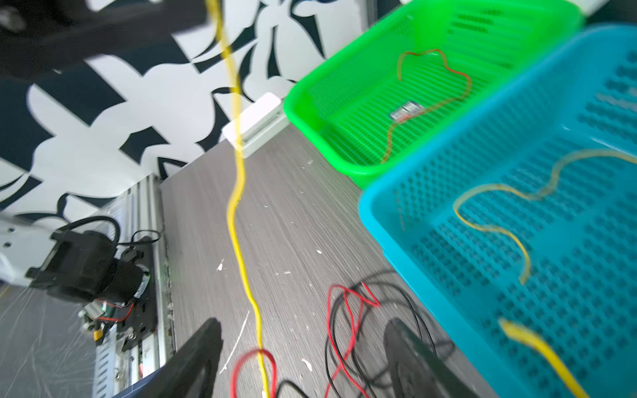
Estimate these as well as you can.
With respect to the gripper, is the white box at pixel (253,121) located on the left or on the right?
Left, I think.
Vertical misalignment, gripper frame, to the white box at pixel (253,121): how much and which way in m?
Target offset 0.017 metres up.
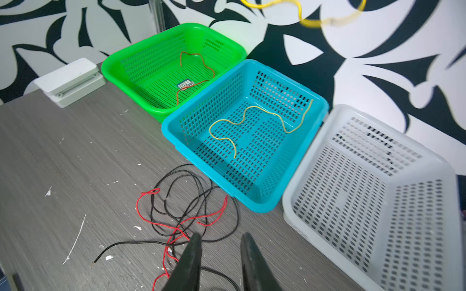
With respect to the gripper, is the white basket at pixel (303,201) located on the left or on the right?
Right, I think.
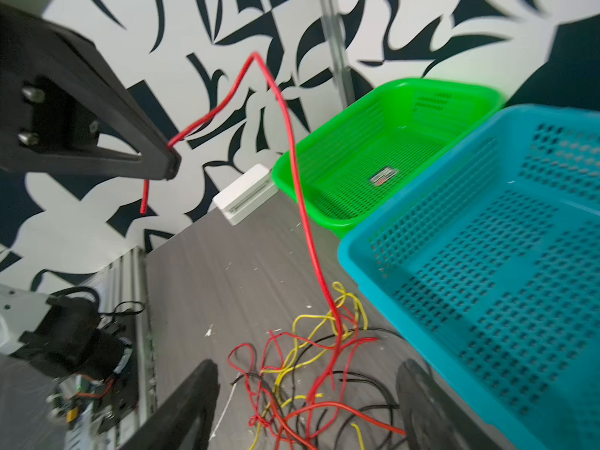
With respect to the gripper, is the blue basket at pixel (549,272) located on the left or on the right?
Right, I think.
